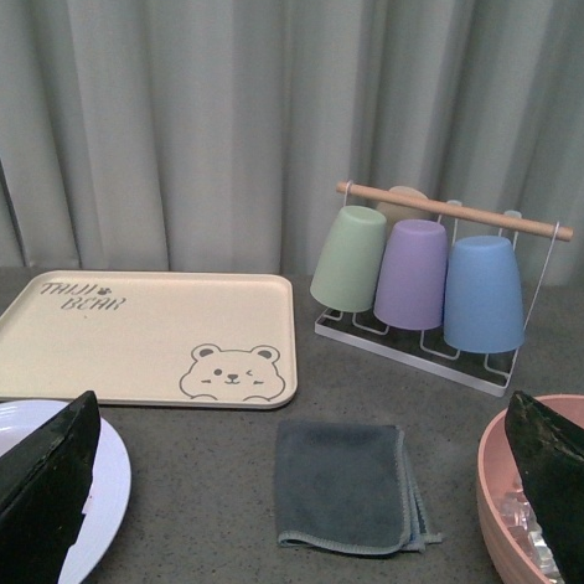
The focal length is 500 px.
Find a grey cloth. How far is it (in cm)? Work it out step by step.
Position in the image: (346, 494)
Opposite edges: (274, 484), (418, 492)
Size in the image = sqrt((418 - 274)**2 + (492 - 484)**2) = 144 px
Physical size ~ 12.4 cm
Distance = focal length * physical size / size in the image = 500 * 12.4 / 144 = 43.1 cm
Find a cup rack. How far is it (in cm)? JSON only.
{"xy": [487, 373], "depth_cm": 56.1}
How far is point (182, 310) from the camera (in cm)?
68.9
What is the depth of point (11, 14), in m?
0.597
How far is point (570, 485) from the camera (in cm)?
8.2
